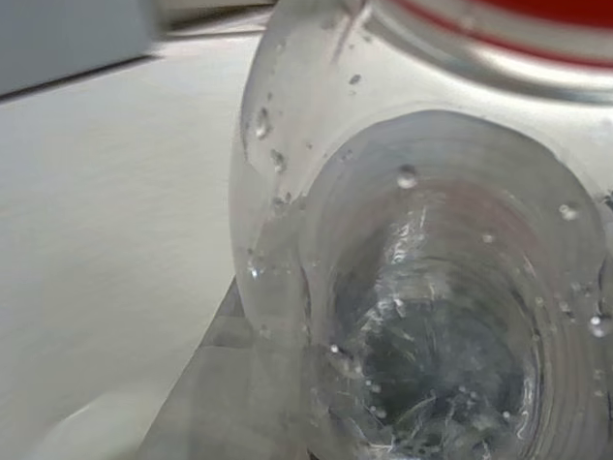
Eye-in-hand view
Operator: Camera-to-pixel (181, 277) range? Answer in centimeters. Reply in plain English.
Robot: Roughly 45.0 centimeters.
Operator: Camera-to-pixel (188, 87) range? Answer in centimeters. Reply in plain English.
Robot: Roughly 58.0 centimeters.
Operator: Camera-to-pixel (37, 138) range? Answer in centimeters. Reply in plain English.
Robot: Roughly 54.4 centimeters.
